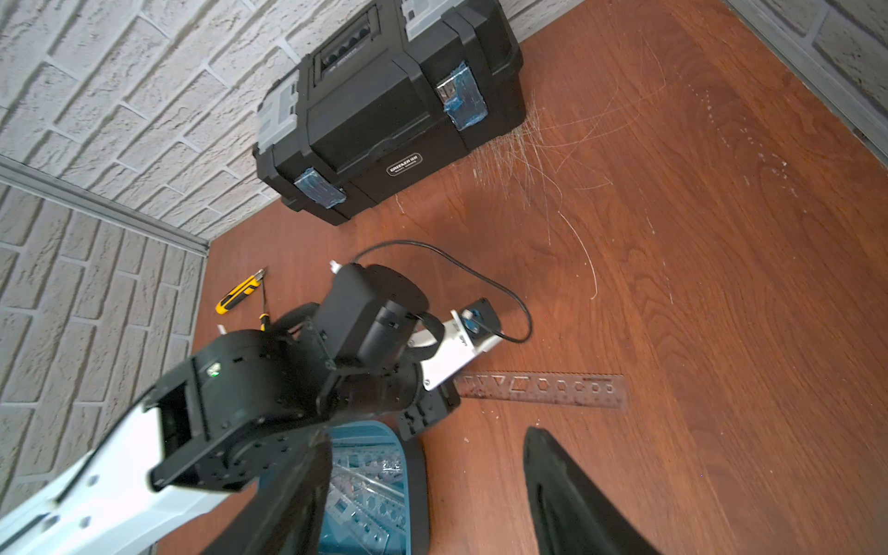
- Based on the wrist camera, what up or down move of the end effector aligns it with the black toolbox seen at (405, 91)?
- Looks like 4.1 inches up.
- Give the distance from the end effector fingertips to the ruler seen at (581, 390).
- approx 11.6 inches
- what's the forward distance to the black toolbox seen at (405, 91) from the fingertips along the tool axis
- Approximately 14.8 inches.
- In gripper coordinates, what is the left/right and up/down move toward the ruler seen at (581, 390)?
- Shift 6.2 inches right and 6.5 inches down.
